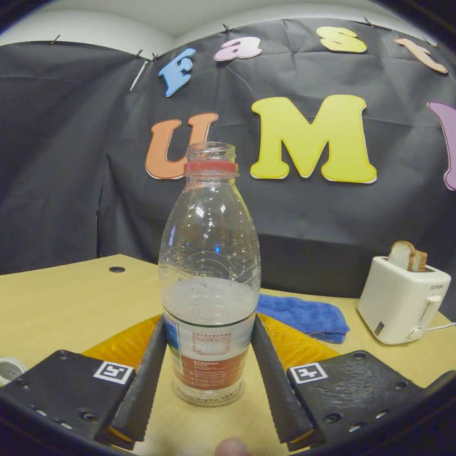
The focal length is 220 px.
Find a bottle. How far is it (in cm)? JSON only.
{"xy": [208, 261], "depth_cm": 11.0}
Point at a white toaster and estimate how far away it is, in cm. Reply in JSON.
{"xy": [385, 298], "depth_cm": 30.0}
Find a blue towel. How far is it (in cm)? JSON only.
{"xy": [314, 318], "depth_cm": 35.0}
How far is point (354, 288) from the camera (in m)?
0.50
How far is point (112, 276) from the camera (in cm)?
58.2
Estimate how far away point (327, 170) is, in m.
0.50
